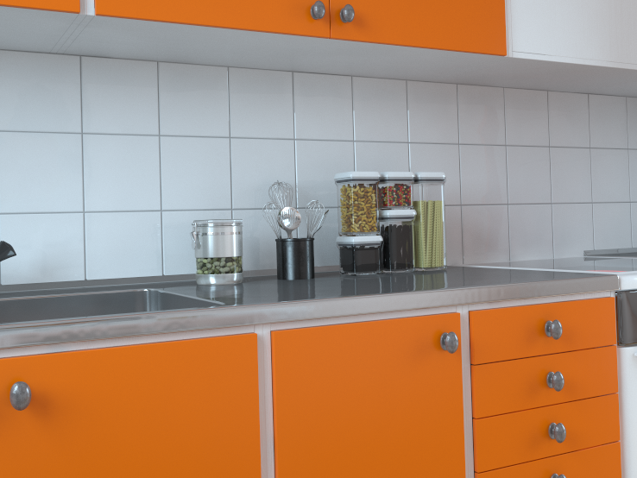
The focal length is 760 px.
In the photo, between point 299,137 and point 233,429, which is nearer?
point 233,429

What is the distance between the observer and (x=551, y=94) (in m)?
2.51

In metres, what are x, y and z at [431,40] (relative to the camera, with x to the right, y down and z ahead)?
(0.27, -0.48, 1.83)

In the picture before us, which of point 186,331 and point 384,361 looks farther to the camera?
point 384,361

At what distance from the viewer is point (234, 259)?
1.75m

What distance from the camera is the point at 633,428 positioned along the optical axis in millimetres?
1709

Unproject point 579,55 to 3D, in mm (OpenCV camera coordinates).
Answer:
(717, -504, 2087)

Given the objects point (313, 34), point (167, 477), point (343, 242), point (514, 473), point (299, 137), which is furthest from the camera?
point (299, 137)

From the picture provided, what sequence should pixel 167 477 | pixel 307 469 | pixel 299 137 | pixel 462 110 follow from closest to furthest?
pixel 167 477
pixel 307 469
pixel 299 137
pixel 462 110

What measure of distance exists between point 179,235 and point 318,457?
0.77m

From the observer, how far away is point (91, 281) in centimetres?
181

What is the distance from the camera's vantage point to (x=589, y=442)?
5.39 ft

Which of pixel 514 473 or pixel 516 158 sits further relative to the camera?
pixel 516 158

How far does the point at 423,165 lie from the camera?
7.43ft

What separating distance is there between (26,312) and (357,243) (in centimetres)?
78

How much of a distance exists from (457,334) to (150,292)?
67 cm

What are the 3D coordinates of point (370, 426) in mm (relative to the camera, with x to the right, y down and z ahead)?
(94, 336, 1386)

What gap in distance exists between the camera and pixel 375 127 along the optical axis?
2185mm

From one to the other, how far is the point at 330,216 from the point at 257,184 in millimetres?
234

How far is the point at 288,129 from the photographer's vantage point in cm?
205

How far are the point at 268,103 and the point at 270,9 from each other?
42cm

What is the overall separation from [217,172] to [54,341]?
898 millimetres

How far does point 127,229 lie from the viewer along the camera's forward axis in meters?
1.85
